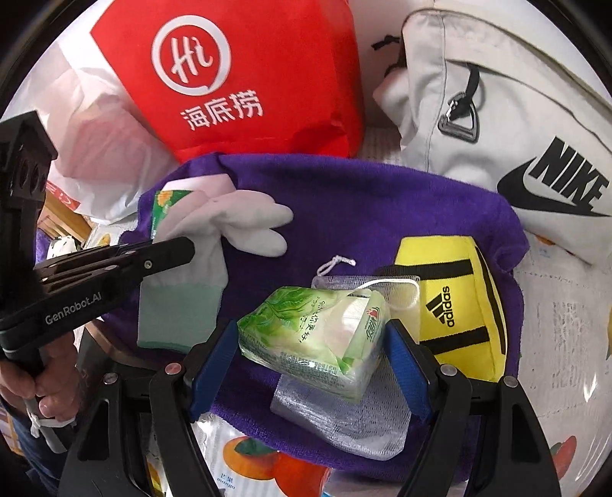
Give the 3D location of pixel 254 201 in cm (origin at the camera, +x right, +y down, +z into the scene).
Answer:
(-4.3, -4.4, 17.0)

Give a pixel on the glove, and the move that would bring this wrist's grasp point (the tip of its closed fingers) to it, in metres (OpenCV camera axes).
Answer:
(230,226), offset (-0.060, -0.061, 0.036)

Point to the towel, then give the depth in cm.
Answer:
(363, 199), 19.3 cm

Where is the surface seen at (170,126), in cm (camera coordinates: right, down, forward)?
(-15.7, -14.9, 19.8)

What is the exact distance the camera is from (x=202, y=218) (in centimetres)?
14.9

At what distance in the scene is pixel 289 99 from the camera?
0.501 feet

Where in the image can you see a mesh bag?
(344, 417)

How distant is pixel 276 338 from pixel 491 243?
0.510 feet

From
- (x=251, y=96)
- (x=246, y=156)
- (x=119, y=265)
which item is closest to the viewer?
(x=119, y=265)

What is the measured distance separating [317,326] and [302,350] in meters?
0.014

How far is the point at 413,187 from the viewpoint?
0.552 ft

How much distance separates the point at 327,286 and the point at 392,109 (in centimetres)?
16.7

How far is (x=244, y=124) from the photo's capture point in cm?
18.4

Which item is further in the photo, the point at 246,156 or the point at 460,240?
the point at 246,156

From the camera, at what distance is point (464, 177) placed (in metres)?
0.151

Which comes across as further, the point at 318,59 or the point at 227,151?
the point at 227,151

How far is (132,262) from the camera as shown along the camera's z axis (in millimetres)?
103

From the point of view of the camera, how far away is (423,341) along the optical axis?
0.390 ft

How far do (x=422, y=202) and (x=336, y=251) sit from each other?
0.080 metres

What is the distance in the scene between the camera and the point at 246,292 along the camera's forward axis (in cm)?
18.1

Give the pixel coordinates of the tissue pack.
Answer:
(314, 337)
